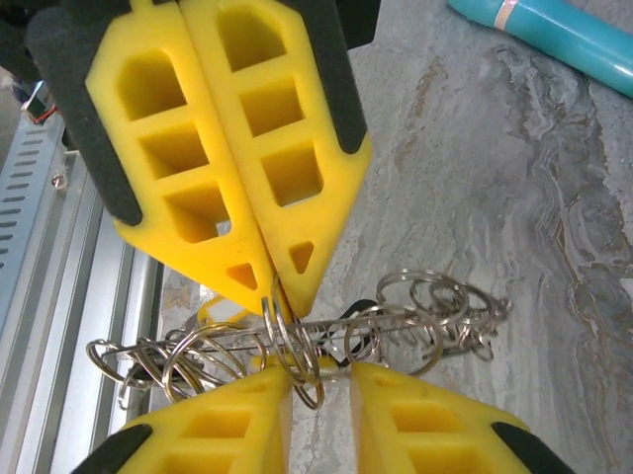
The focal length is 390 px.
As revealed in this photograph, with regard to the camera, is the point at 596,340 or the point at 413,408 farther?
the point at 596,340

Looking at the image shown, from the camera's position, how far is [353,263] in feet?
0.815

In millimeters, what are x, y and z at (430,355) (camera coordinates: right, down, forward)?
(63, 66, 214)

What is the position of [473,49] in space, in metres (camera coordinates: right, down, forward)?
(0.133, -0.161, 0.328)

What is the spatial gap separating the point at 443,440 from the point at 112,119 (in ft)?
0.251

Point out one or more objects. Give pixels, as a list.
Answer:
- keyring [396,321]

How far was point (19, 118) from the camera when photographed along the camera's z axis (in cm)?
32.6

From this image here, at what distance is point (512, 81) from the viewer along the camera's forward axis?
30.9 cm

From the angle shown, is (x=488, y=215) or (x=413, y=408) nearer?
(x=413, y=408)

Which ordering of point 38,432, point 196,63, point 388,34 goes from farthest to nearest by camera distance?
point 388,34, point 38,432, point 196,63

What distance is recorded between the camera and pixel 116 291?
0.824 ft

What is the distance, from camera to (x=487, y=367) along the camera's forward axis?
0.707ft

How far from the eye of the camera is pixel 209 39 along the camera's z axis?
0.066 m

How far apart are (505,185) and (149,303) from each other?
252 mm

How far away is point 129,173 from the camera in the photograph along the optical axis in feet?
0.227

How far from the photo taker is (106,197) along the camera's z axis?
0.070 meters

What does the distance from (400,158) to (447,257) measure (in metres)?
0.083

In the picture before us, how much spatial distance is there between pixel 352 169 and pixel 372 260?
0.179 meters
